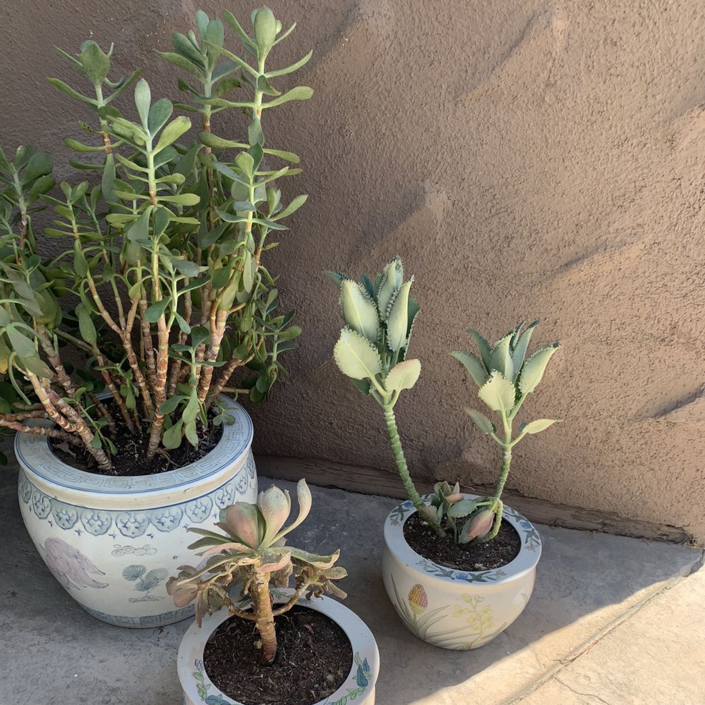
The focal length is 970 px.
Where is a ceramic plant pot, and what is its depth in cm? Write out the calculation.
Location: (130, 523)
Edge pixels: (38, 551), (256, 481)
Apparent size = sqrt((256 - 38)^2 + (551 - 481)^2) = 229 px
Physical size ≈ 36.4 cm
Distance from the camera = focal length * physical size / apparent size = 970 * 36.4 / 229 = 154.2 cm
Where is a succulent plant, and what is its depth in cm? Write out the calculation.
Location: (382, 349)
Edge pixels: (367, 277), (433, 525)
Apparent size = sqrt((433 - 367)^2 + (525 - 277)^2) = 257 px
Physical size ≈ 38.3 cm
Distance from the camera = focal length * physical size / apparent size = 970 * 38.3 / 257 = 144.6 cm
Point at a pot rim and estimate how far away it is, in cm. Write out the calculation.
Location: (136, 484)
Edge pixels: (26, 471), (248, 448)
Apparent size = sqrt((248 - 26)^2 + (471 - 448)^2) = 223 px
Physical size ≈ 35.6 cm
Distance from the camera = focal length * physical size / apparent size = 970 * 35.6 / 223 = 154.9 cm
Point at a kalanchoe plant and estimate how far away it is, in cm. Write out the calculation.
Location: (399, 374)
Edge pixels: (365, 276), (503, 512)
Apparent size = sqrt((503 - 365)^2 + (512 - 276)^2) = 273 px
Physical size ≈ 40.9 cm
Distance from the camera = focal length * physical size / apparent size = 970 * 40.9 / 273 = 145.3 cm
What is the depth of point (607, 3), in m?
1.464
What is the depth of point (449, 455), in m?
1.925
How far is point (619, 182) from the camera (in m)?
1.580
